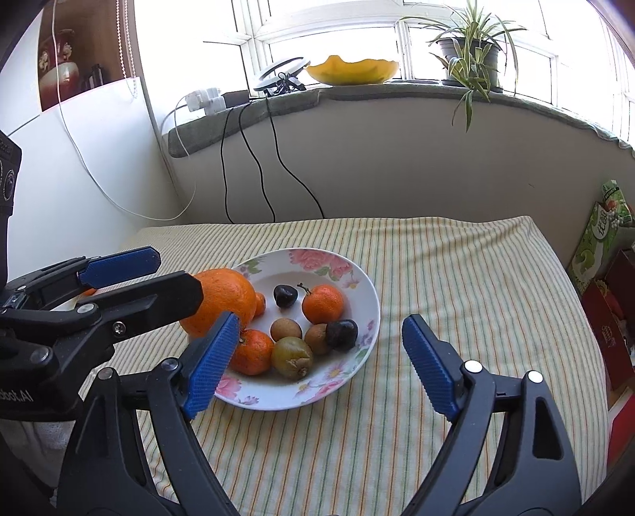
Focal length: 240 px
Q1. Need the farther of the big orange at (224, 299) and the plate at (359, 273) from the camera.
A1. The plate

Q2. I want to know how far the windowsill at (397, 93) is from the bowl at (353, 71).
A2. 88mm

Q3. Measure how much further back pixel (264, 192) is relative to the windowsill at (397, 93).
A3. 166mm

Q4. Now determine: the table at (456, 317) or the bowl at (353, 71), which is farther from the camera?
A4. The bowl

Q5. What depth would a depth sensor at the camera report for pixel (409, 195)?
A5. 467mm

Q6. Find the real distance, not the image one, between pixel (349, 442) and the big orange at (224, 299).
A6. 140mm

